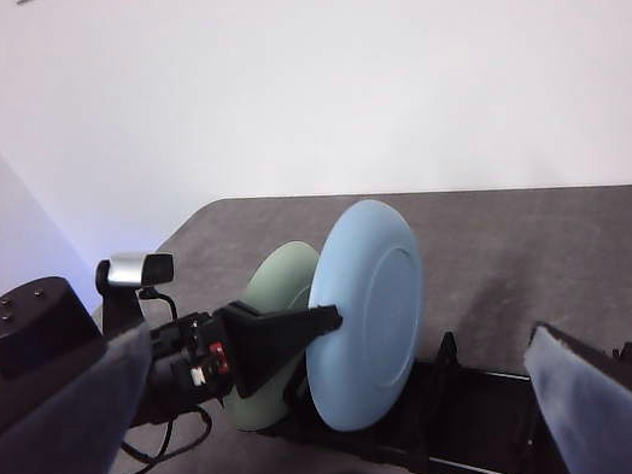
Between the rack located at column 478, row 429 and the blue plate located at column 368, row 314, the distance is 188 mm.
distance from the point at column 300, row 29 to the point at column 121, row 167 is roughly 596 mm
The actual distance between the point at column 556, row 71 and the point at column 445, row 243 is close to 266 mm.
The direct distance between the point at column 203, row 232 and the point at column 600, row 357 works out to 997 mm.
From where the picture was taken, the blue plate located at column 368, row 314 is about 426 mm away.
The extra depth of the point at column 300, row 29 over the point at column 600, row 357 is 700 mm.
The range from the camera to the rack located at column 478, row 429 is 514 mm.
